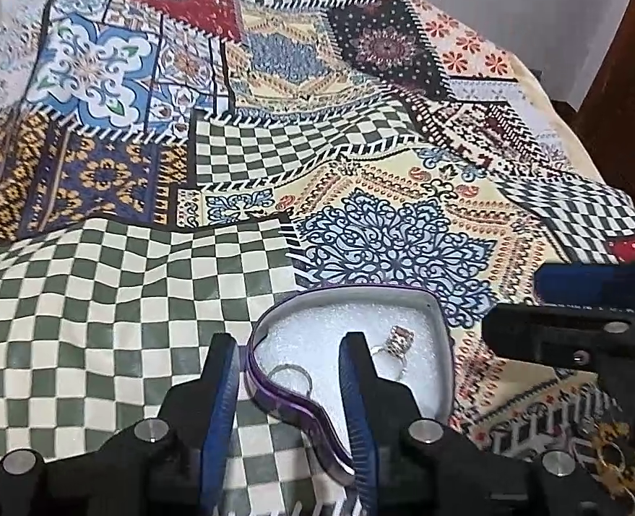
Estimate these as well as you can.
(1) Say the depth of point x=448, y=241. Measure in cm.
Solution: 28 cm
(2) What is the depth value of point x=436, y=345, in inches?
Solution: 8 in
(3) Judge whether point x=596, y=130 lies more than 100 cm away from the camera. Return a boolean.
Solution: True
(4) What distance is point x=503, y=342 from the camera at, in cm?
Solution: 13 cm
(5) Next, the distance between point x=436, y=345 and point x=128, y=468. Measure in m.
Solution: 0.17 m
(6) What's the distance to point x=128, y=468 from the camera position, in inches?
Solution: 3 in
